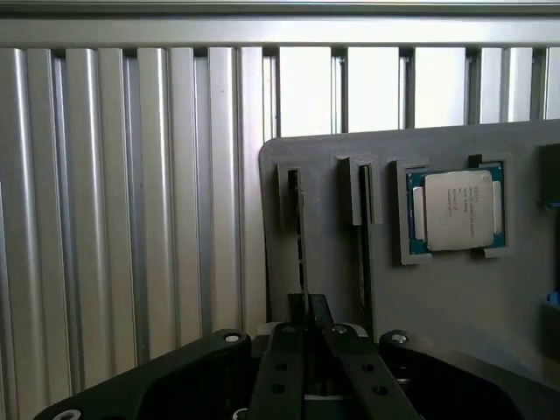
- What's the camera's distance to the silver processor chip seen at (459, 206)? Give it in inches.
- 7.3 inches
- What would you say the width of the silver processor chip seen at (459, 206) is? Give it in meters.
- 0.039 meters
